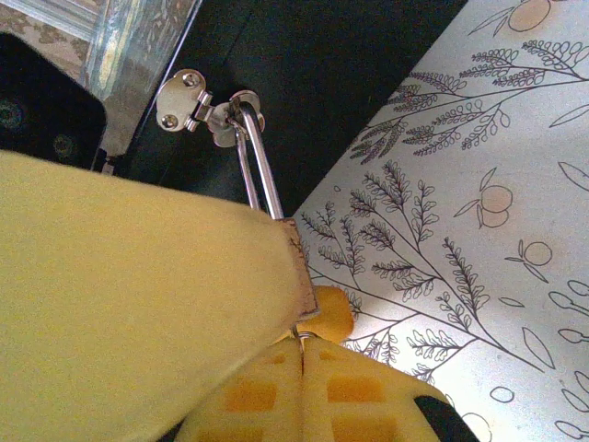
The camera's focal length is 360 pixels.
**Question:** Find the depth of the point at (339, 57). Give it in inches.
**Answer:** about 5.2 inches

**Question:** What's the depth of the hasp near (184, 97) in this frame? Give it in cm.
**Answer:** about 12.6 centimeters

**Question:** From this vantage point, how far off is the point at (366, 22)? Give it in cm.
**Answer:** about 12.7 centimeters

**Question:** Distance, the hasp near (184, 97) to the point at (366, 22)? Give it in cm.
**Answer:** about 7.0 centimeters

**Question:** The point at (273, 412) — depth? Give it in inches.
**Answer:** about 2.4 inches

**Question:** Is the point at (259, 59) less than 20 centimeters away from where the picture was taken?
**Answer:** yes

